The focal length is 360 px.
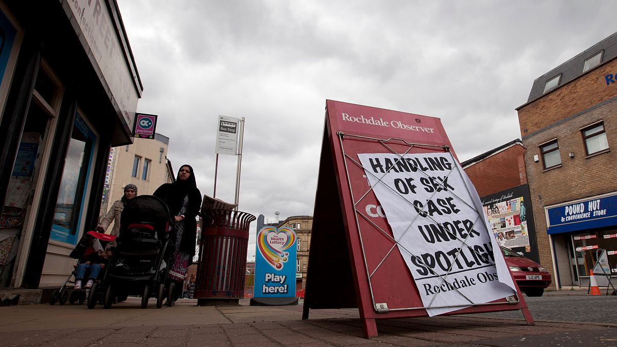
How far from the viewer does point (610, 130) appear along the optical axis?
12.8 meters

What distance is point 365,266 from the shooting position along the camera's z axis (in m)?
2.29

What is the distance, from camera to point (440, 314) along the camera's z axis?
2.33m

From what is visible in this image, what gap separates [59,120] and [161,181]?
27723 millimetres

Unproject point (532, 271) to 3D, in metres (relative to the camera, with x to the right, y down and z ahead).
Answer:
(5.66, 2.46, 9.04)

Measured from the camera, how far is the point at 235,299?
19.7 ft

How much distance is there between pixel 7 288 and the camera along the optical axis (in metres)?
4.99

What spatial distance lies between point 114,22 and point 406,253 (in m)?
6.82

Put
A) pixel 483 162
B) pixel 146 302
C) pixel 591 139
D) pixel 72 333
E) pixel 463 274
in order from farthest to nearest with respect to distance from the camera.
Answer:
pixel 483 162
pixel 591 139
pixel 146 302
pixel 463 274
pixel 72 333

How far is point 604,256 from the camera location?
32.3ft

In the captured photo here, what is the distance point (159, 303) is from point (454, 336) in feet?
12.2

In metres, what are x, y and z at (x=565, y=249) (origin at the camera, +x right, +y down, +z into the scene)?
(10.26, 3.01, 14.30)

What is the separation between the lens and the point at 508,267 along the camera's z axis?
2.71 metres

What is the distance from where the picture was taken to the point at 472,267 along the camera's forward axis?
2.61m

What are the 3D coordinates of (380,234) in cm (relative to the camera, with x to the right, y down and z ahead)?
(50, 42, 249)

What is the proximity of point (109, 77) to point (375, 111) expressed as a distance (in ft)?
18.6

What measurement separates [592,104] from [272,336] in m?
16.3

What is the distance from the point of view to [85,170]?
7461 millimetres

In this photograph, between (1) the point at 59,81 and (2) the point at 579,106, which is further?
(2) the point at 579,106

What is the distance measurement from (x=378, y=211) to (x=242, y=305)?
5215mm

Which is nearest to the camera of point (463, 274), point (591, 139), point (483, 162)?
point (463, 274)

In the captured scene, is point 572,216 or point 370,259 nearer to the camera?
point 370,259

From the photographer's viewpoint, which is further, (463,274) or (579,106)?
(579,106)
